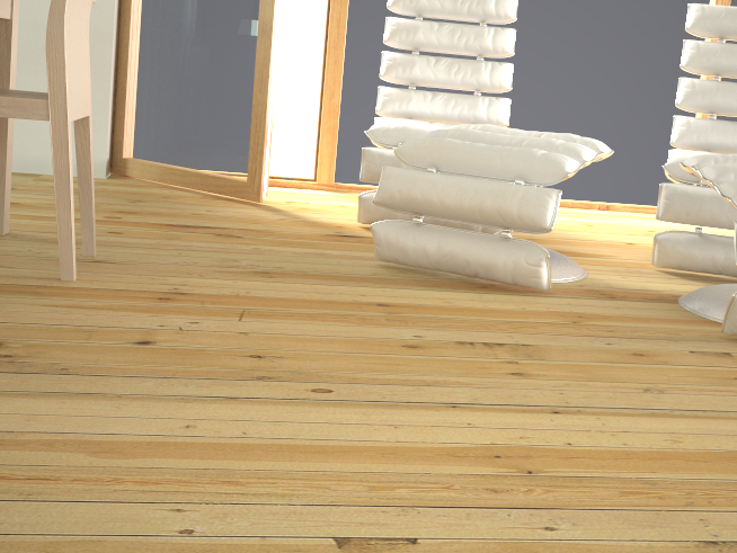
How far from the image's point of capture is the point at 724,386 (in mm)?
2036

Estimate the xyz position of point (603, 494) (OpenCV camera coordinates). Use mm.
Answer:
(341, 316, 1458)

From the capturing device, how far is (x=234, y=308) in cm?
238

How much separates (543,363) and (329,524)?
0.91 m

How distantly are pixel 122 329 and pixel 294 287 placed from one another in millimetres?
604

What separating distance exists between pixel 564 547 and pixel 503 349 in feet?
3.04

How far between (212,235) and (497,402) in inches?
66.0

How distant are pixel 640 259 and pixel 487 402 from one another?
6.14 feet

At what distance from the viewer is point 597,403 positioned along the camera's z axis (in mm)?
1870

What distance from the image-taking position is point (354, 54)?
4.62 m

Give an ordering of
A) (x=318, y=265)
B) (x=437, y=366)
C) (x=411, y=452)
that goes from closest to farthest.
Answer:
(x=411, y=452), (x=437, y=366), (x=318, y=265)

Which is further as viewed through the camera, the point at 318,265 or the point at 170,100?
the point at 170,100

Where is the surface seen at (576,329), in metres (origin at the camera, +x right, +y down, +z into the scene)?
(0.51, 0.13, 2.42)

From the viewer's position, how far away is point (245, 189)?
4.08 meters

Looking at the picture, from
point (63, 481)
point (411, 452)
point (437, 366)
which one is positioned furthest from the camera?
point (437, 366)

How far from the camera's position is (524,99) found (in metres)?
4.75

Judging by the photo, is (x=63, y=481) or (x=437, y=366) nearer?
(x=63, y=481)

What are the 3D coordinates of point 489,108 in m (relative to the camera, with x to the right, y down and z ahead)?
(0.51, -0.70, 4.13)

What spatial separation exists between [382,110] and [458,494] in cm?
292

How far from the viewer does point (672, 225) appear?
4.52 meters

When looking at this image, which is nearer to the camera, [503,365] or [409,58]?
[503,365]

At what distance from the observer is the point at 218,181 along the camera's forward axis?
417 cm

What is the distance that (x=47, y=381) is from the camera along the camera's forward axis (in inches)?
70.0
